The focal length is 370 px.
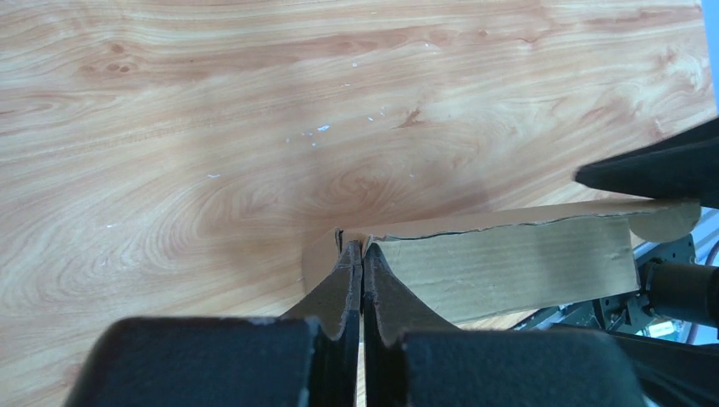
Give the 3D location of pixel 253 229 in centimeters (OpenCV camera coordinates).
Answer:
(-7.2, 1.4, 23.4)

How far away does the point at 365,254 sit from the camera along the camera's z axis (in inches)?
5.06

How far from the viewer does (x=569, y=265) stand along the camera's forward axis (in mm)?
199

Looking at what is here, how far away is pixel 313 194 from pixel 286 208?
21mm

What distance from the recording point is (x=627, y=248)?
0.211 meters

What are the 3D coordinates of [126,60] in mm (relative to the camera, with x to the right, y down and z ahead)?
(-134, -82, 203)

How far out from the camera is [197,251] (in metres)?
0.219

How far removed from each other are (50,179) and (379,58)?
0.217 meters

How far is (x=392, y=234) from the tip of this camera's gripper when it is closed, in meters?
0.027

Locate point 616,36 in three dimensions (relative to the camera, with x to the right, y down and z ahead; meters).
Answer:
(0.283, -0.193, 0.408)

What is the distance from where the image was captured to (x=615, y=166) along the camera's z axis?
192mm

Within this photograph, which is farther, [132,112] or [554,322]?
[554,322]

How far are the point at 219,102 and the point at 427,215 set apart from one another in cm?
17.1

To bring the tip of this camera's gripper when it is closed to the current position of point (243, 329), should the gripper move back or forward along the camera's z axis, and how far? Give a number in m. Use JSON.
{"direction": "back", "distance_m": 0.117}

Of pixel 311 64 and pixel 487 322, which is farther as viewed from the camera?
pixel 487 322

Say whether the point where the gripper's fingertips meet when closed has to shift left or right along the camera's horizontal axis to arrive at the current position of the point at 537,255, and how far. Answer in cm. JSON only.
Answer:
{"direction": "right", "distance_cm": 9.2}

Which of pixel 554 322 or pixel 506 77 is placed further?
pixel 554 322

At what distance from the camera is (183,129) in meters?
0.216

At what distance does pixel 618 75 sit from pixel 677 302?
254 millimetres

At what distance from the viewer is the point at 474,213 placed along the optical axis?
0.315 metres

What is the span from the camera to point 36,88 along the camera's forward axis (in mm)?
186

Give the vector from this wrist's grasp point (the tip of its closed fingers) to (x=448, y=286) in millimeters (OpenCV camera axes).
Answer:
(41, 20, 25)

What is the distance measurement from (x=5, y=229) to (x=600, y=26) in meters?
0.527

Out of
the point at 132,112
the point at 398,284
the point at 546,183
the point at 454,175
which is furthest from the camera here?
the point at 546,183

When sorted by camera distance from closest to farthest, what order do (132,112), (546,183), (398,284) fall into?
(398,284)
(132,112)
(546,183)

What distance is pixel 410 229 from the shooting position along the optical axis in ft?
0.600

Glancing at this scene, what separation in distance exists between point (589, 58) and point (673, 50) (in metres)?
0.176
